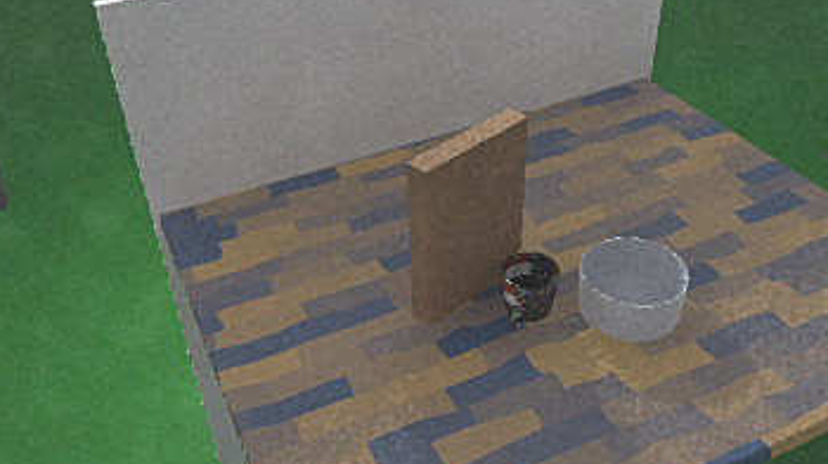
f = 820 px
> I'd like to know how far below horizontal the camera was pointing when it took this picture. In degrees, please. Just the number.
38
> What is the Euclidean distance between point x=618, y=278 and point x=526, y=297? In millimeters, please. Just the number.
170
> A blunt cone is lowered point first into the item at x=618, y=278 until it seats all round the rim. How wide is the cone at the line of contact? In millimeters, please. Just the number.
132
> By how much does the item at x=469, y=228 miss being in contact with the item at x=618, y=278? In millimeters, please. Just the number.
92
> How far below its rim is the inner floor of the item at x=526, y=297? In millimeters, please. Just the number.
61
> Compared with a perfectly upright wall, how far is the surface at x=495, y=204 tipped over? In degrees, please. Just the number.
0
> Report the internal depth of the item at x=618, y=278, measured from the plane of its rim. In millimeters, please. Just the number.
60
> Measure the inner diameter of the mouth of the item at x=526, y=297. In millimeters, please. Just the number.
73
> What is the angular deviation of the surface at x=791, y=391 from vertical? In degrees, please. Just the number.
90
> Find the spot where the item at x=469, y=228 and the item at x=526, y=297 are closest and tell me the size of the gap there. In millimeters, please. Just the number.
23
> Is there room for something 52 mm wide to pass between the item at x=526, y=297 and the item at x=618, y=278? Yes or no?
no
